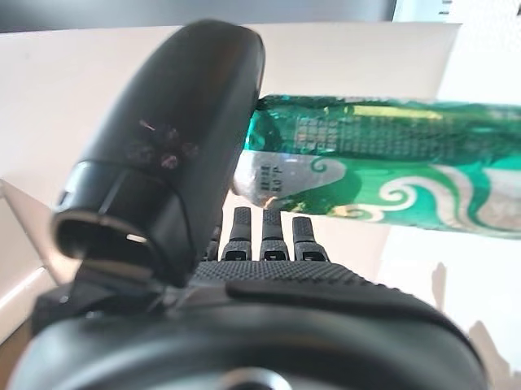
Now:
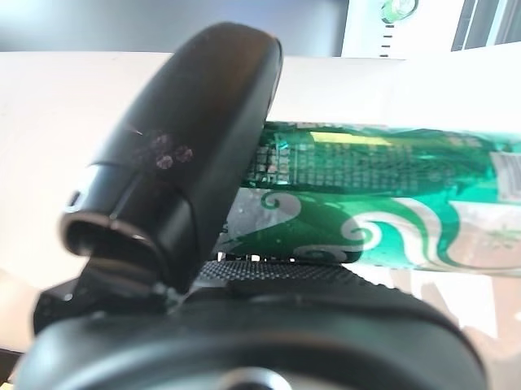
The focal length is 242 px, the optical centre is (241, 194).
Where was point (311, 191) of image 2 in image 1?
[355, 158]
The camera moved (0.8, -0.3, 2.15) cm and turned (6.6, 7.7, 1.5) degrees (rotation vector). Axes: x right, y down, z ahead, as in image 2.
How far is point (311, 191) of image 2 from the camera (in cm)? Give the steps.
In image 1: (355, 158)
Lens distortion: small
Corrected for the turn = (355, 158) rotated by (-6.6, -7.7, -1.5) degrees = (316, 185)
Parallax in y = 185 - 191 = -6 px, too small to triangulate
Estimated depth: about 8.0 cm
